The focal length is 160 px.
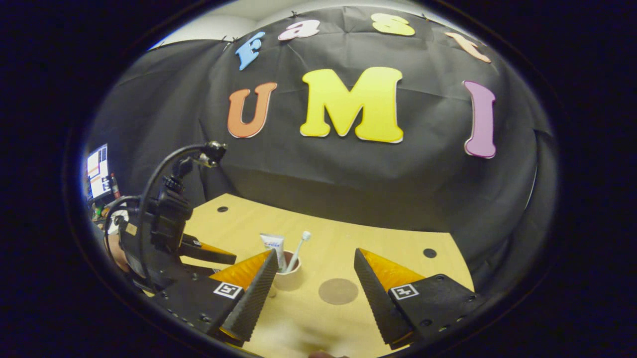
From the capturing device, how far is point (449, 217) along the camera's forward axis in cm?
47.3

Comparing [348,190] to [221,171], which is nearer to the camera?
[348,190]

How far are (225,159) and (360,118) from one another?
0.809 m

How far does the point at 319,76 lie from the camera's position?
1.806 feet

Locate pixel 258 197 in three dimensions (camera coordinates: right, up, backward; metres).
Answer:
(-0.327, -0.088, -0.805)

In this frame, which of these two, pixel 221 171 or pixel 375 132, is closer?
pixel 375 132

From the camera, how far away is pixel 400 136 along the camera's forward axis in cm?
47.7

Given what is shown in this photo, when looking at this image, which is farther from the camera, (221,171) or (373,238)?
(221,171)

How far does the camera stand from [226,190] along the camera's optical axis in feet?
2.958

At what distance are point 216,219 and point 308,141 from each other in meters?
0.573

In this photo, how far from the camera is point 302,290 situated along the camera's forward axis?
31.5 cm

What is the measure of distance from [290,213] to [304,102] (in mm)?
569

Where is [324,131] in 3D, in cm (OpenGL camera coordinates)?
(1.8, 23.5, -61.0)

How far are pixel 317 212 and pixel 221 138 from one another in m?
0.792

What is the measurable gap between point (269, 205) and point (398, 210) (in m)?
0.613

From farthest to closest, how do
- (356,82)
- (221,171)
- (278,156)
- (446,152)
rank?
(221,171) > (278,156) > (356,82) > (446,152)

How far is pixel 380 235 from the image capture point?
1.820ft

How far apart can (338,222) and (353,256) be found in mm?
214

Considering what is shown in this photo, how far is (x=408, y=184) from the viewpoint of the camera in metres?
0.506

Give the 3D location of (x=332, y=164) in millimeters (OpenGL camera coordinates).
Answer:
(48, 83, -614)

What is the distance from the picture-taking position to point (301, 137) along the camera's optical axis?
0.658 m

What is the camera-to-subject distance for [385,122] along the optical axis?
0.489 metres

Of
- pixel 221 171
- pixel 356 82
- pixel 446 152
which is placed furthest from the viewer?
pixel 221 171
